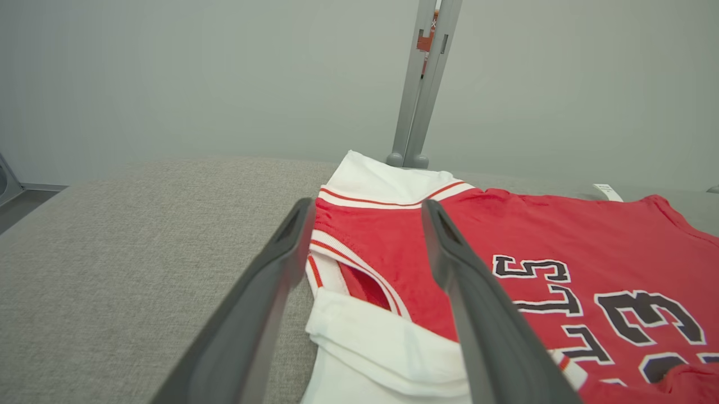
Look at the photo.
> Who's farther from the camera here, point column 441, row 335 or point column 285, row 108?
point column 285, row 108
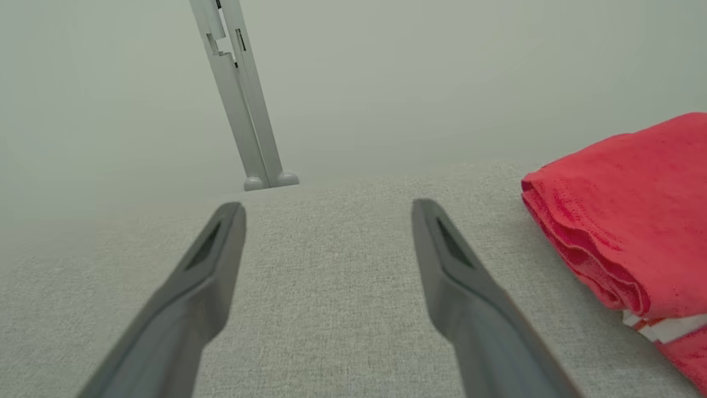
> Who's farther from the camera here, point column 606, row 303 or point column 115, row 144?
point column 115, row 144
